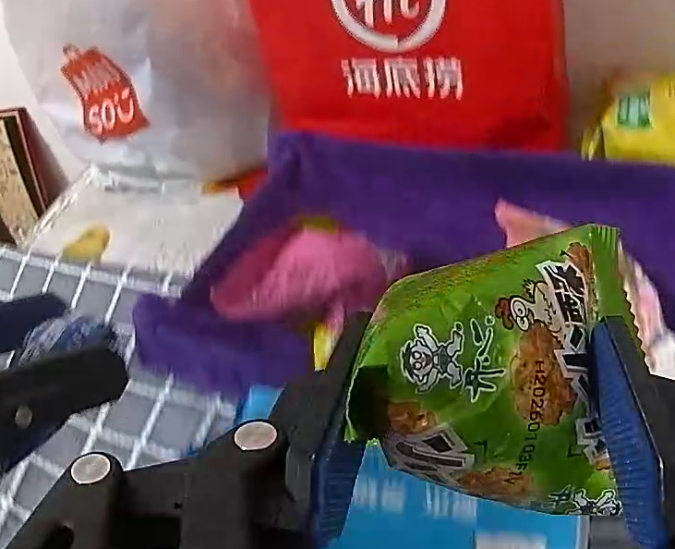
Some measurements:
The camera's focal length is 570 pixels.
### Which is closest to the camera between pixel [267, 120] and pixel [76, 32]?
That's pixel [76, 32].

### Which is closest to the camera between pixel [268, 103] and pixel [411, 179]?
That's pixel [411, 179].

### Which is closest to the camera between pixel [355, 343] and pixel [283, 356]?
That's pixel [355, 343].

